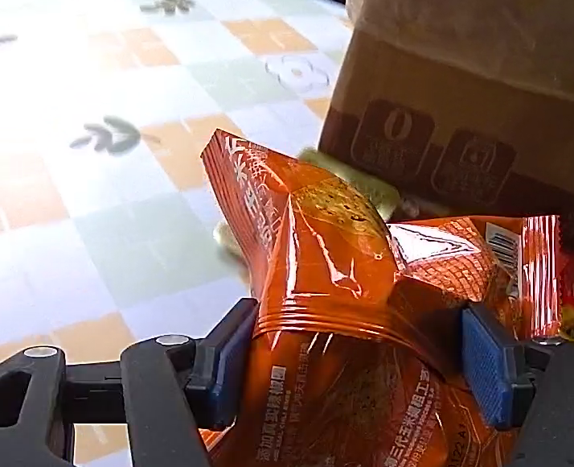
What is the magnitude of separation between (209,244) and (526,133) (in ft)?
0.534

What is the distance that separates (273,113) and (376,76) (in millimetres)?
88

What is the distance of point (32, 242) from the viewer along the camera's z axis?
0.796 feet

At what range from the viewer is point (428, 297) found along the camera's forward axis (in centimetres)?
13.1

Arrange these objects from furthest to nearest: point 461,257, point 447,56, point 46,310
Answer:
1. point 447,56
2. point 46,310
3. point 461,257

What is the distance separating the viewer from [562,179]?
0.286 metres

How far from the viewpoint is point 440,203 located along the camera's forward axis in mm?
316

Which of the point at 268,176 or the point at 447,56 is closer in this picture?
the point at 268,176

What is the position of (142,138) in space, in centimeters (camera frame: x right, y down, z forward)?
(-7.7, -4.8, 30.6)

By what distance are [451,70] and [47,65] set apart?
23.9 cm

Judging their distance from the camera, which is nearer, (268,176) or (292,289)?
(292,289)

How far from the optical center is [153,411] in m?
0.082

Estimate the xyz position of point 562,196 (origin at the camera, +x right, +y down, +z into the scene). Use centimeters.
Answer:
(14.6, -1.8, 29.2)

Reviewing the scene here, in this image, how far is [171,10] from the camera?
1.363 ft

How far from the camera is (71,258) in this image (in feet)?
0.793

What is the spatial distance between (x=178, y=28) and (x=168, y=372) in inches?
13.79

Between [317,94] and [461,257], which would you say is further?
[317,94]

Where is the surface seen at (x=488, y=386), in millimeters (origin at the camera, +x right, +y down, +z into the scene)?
(38, 30, 106)

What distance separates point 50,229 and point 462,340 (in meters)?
0.190

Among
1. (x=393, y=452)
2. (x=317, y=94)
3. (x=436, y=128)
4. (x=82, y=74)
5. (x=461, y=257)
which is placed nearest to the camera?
(x=393, y=452)

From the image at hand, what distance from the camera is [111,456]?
0.194 m

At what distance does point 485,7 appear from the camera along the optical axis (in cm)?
23.2

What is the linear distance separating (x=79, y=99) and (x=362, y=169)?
0.540 ft
